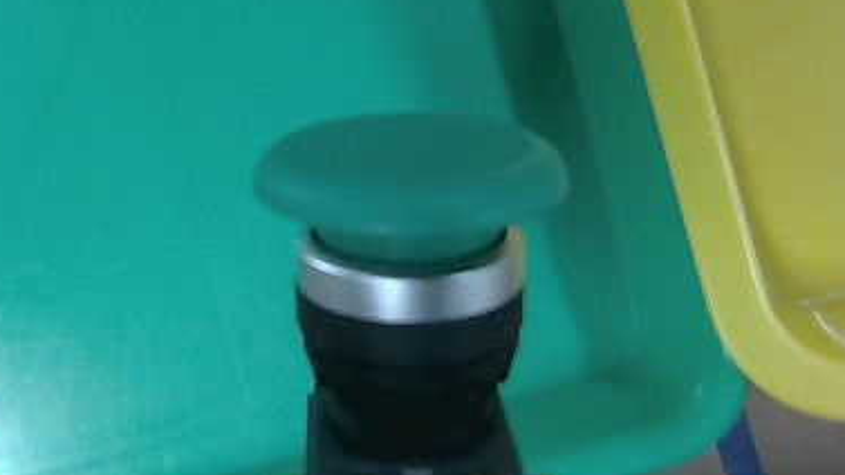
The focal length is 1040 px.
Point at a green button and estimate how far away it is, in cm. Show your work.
Location: (411, 189)
Edge pixels: (256, 192), (563, 192)
Size in pixels = 563 - 256 = 307 px
Physical size: about 4.0 cm
Distance = focal length * physical size / size in pixels = 1040 * 4.0 / 307 = 13.6 cm
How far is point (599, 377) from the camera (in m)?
0.273
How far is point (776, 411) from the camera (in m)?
0.278
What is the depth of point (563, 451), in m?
0.252
